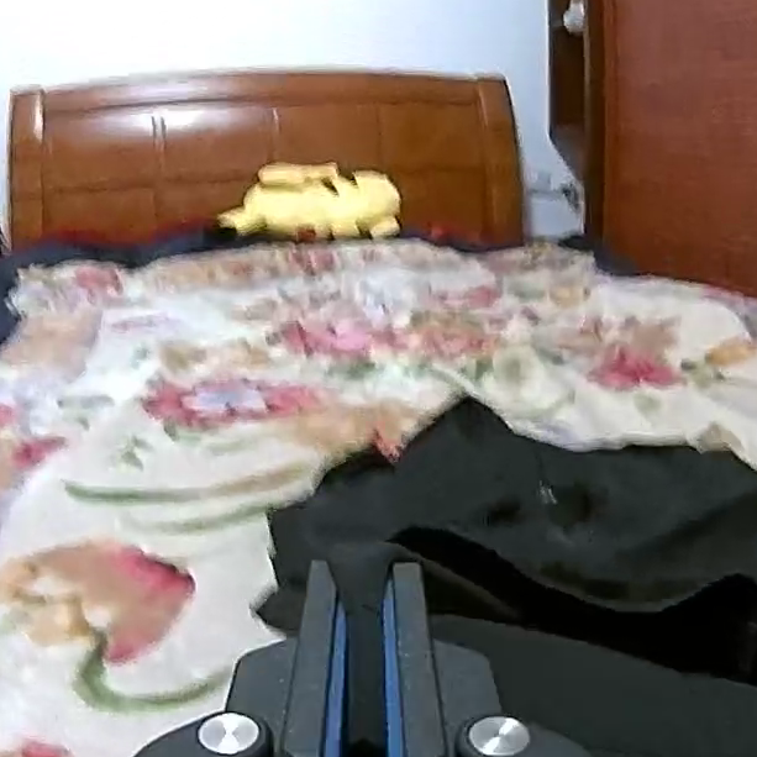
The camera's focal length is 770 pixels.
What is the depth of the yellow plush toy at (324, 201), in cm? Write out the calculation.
Physical size ≈ 38.8 cm
Endpoints: (242, 201), (399, 201)
Size in the image = 399 - 242 = 157 px
Distance from the camera = focal length × physical size / size in the image = 770 × 38.8 / 157 = 190.3 cm
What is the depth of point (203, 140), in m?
1.912
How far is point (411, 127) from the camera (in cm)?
205.4
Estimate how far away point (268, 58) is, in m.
1.963
